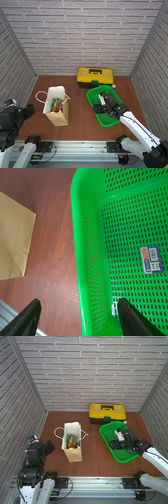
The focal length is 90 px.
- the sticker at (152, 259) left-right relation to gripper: Right
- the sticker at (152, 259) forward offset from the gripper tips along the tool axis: 4 inches
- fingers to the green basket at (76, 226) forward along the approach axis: 4 inches
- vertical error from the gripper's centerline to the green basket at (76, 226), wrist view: Up by 2 inches
